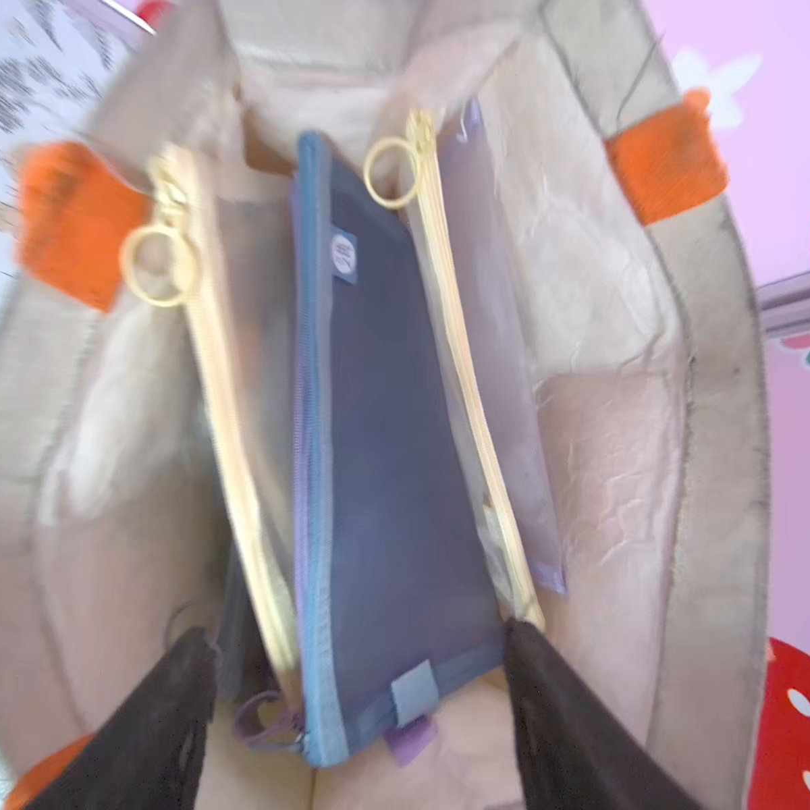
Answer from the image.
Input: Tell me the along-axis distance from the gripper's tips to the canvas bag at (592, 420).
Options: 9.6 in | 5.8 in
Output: 5.8 in
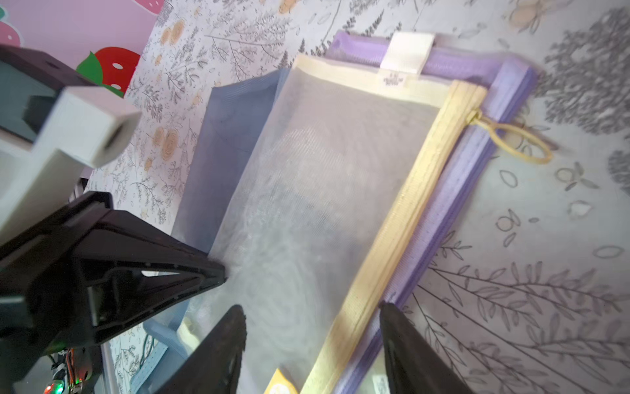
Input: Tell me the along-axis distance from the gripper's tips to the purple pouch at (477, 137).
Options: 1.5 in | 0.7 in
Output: 1.5 in
